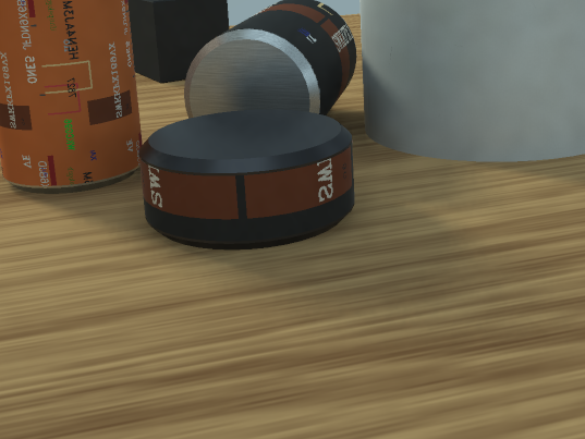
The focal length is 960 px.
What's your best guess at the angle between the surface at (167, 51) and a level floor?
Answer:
Roughly 90 deg
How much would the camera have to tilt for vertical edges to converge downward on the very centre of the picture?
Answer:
Roughly 70 deg
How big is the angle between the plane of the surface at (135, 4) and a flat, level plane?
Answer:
Roughly 89 deg
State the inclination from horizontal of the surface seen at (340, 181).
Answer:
Roughly 90 deg
